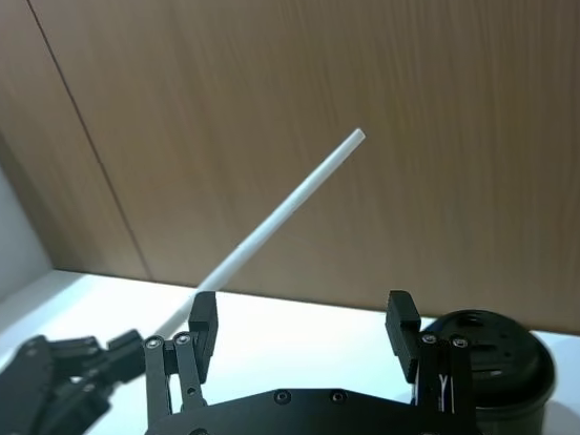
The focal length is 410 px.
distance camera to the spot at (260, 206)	54 cm
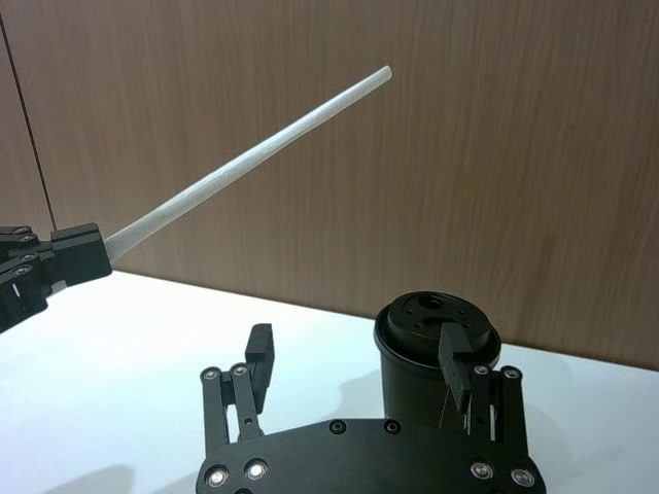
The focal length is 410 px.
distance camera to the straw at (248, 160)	20 cm
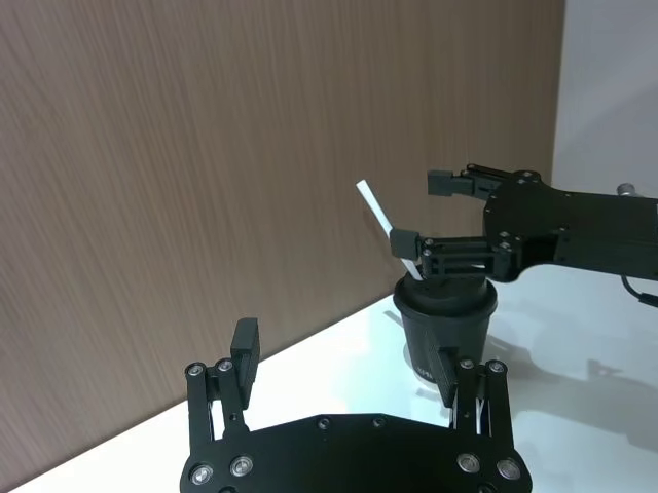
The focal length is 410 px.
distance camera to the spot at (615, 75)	57 cm
